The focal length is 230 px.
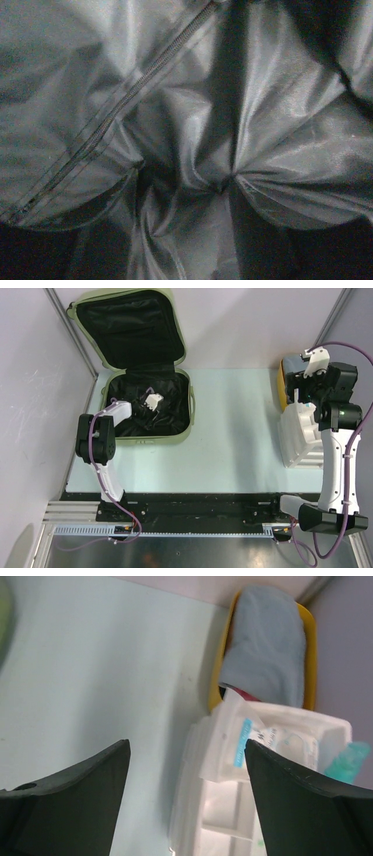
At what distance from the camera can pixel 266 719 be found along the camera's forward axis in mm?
295

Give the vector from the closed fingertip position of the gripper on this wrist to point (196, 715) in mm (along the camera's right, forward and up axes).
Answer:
(19, 384, 21)

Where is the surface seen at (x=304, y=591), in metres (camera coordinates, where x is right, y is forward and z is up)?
(0.274, 0.534, 0.299)

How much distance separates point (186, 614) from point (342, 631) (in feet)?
1.169

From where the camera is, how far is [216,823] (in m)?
0.294

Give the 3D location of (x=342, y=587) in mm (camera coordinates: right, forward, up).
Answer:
(303, 448, 258)

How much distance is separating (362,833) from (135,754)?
0.464 meters

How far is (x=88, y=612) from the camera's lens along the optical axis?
1.796 feet

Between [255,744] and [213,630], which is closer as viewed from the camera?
[255,744]

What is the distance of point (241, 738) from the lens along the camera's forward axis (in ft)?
0.879

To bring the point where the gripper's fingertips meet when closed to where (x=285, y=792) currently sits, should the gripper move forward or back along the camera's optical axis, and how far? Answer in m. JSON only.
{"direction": "back", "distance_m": 0.061}

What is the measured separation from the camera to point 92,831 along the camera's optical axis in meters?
0.092

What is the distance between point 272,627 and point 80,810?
504 millimetres

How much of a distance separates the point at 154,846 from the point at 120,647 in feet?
1.453

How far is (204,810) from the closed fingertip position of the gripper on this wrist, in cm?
17.7

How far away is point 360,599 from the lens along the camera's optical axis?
39.9 cm

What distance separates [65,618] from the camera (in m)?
0.534

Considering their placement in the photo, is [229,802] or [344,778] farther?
[229,802]

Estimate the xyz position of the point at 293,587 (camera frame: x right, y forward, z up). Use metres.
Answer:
(0.248, 0.532, 0.307)

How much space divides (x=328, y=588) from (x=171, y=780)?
0.535 meters

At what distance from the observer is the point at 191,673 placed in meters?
0.556

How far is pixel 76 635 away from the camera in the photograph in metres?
0.528

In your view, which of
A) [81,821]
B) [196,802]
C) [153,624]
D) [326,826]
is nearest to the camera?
[326,826]

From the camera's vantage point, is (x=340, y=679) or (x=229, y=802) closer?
(x=229, y=802)

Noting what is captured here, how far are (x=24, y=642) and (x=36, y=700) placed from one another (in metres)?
0.142

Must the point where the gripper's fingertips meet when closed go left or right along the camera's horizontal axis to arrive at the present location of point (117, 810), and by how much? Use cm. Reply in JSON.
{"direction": "left", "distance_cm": 3.8}

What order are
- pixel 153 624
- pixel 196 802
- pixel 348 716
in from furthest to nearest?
pixel 153 624
pixel 348 716
pixel 196 802
